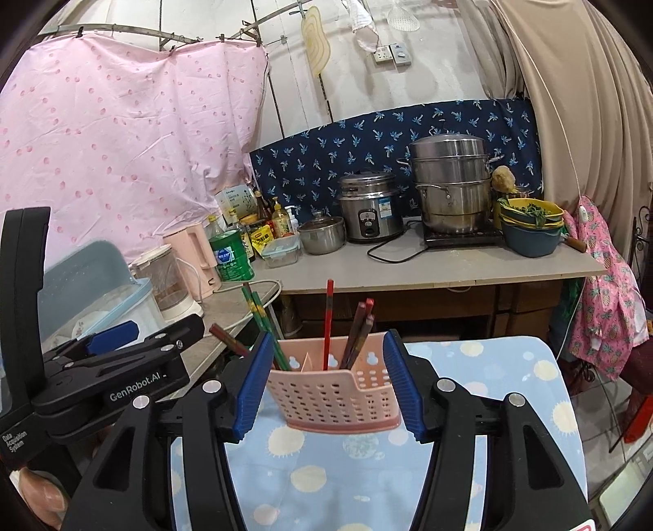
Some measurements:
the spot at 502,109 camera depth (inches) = 28
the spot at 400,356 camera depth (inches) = 4
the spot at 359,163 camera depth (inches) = 43
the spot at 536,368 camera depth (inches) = 12
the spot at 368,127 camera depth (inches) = 39
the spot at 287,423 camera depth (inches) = 15
